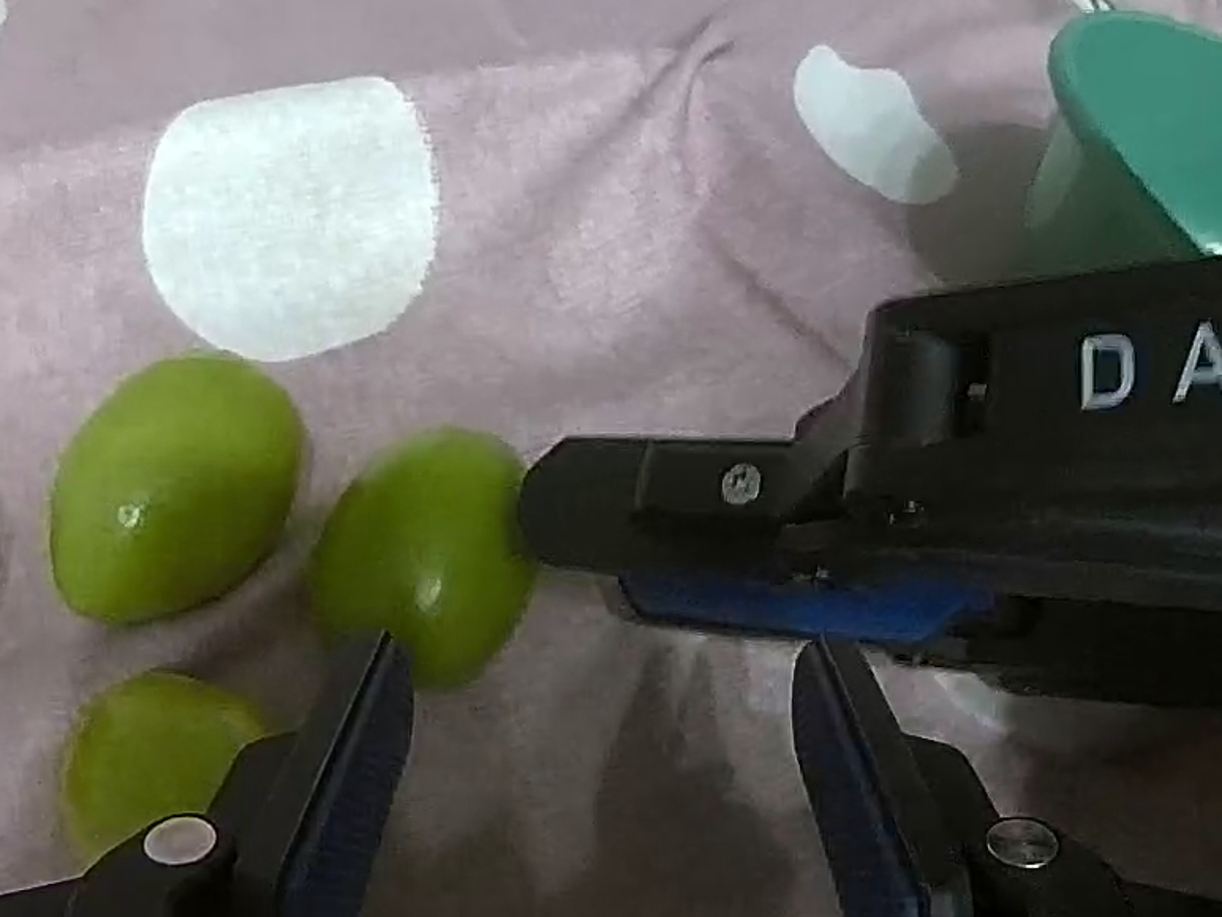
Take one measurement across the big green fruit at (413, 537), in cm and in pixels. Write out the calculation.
True span ≈ 3.2 cm
Edge pixels: (341, 498), (526, 600)
Span in pixels = √((526 − 341)² + (600 − 498)²) = 211 px
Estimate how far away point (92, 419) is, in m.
0.134
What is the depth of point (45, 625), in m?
0.138
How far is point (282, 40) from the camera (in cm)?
26.4
